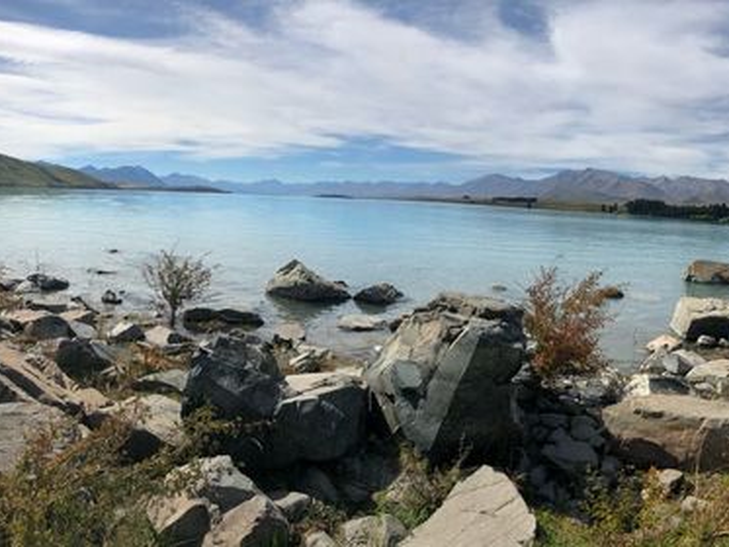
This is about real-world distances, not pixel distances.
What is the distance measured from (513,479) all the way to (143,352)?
10.7 m

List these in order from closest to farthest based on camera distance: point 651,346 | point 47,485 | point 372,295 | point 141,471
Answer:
point 47,485, point 141,471, point 651,346, point 372,295

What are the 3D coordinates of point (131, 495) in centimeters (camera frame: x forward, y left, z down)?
(845, 248, 240)

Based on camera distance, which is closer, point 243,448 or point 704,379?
point 243,448

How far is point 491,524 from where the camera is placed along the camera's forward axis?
29.0 feet

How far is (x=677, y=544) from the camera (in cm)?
822

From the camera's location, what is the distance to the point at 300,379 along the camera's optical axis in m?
13.7

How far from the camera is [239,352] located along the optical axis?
12.2 meters

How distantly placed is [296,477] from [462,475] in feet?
7.99

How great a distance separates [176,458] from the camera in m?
10.3

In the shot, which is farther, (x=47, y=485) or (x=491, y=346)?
(x=491, y=346)

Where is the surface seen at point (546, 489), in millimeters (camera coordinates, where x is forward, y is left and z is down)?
(11210, -2775, 3305)

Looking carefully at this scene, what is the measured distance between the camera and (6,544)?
26.3 ft

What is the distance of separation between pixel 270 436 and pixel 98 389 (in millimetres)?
5215

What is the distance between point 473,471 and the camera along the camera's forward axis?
10.9 metres

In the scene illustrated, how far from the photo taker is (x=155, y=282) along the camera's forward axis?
34069 millimetres

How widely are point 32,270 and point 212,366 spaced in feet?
114

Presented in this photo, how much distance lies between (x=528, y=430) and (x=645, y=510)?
12.1ft

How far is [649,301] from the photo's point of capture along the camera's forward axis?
38.6 m

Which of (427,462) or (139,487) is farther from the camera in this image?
(427,462)

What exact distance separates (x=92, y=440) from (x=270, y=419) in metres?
3.29

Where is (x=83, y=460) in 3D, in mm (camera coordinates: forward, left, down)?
(8841, 3125, 2095)

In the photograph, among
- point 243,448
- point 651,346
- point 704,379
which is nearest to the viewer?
point 243,448
